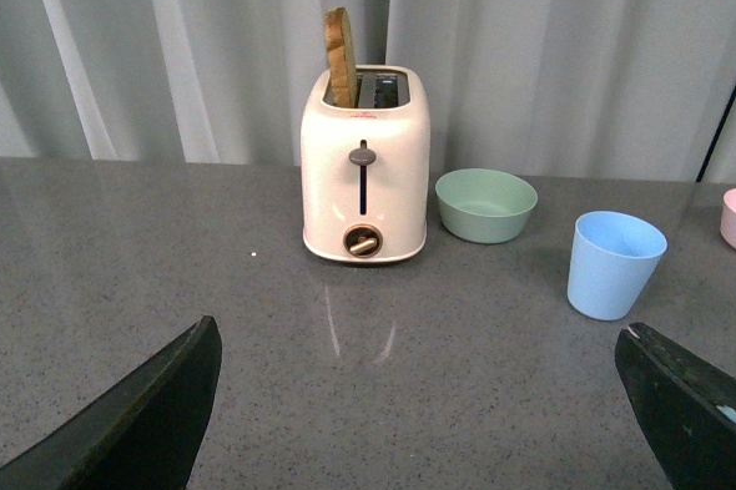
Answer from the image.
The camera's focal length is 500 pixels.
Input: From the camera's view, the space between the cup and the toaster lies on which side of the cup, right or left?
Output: left
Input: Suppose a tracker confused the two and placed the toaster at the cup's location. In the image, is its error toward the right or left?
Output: right
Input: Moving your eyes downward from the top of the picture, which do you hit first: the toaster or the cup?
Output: the toaster
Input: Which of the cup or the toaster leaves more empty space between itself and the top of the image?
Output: the cup
